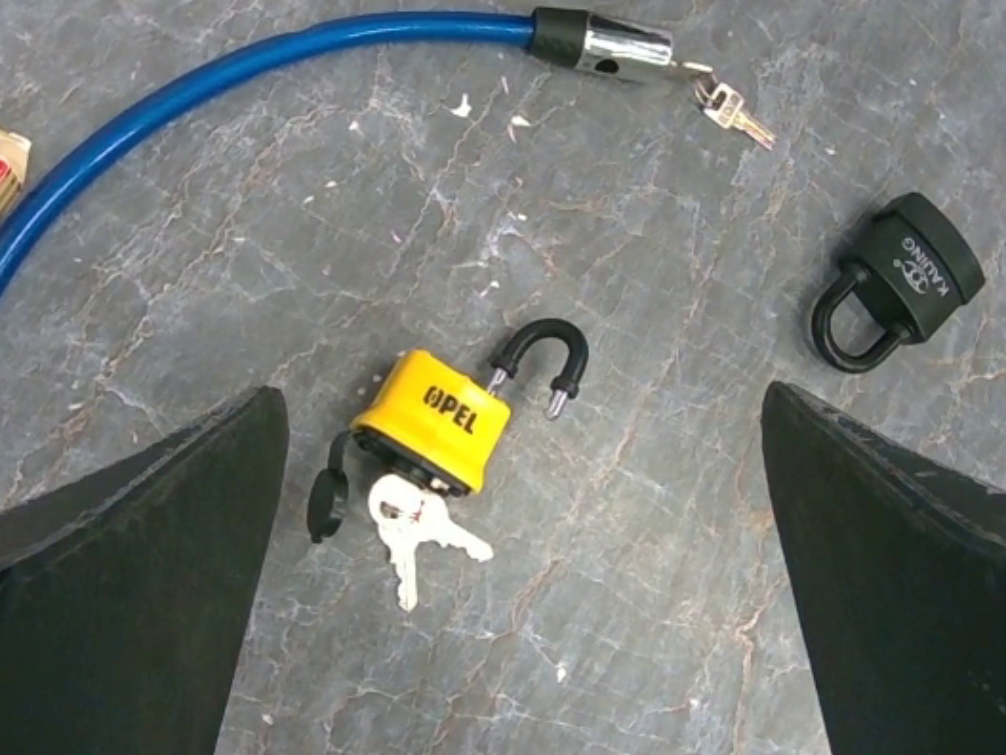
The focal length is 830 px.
If the yellow OPEL padlock at (x=431, y=426) marks the destination, how far should the black padlock at (x=913, y=273) travel left/right, up/down and forward/back as the camera sees it? Give it in inches. Count right and down and forward as positive. Return JSON.
Answer: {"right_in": -8, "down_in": 2, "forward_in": -3}
in the frame, does the key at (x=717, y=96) sit left or right of the black padlock at (x=913, y=273)? Return JSON.
Answer: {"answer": "left"}
Is the key to the left or right of the black shackle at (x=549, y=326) in the image? Return JSON.
Answer: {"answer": "right"}
From this view, does the black padlock at (x=913, y=273) appear narrower than 4 inches? Return JSON.
Answer: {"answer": true}
